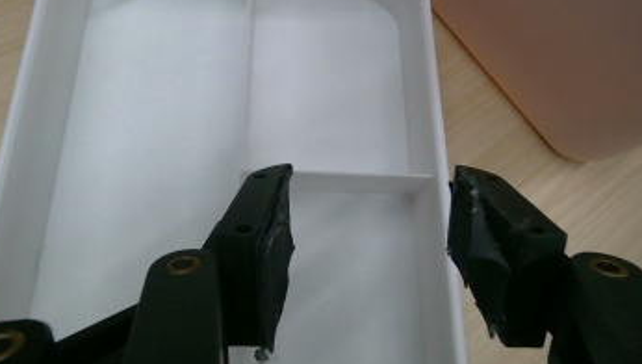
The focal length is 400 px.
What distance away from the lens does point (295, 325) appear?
0.527 ft

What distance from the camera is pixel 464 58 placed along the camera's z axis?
0.205 metres

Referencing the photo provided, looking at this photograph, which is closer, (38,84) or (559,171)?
(38,84)

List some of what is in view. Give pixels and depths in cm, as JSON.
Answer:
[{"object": "tray", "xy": [427, 75], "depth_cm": 17.2}]

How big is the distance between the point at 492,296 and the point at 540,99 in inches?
5.37

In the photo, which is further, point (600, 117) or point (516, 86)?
point (516, 86)

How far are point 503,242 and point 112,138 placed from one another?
0.522ft

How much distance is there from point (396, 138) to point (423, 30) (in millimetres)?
50

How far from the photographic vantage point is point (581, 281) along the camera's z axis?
2.57 inches

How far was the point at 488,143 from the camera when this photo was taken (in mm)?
193

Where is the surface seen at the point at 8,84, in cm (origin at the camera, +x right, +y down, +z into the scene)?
(-13.2, -4.1, 17.5)

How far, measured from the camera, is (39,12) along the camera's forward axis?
161 mm

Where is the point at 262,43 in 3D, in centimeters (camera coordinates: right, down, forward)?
(-2.8, -6.6, 19.4)

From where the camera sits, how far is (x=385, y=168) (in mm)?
183

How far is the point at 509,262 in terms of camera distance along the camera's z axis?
3.00 inches

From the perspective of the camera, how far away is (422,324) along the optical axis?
16.6 cm

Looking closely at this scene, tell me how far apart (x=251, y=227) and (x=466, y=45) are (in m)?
0.170

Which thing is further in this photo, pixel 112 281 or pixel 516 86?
pixel 516 86
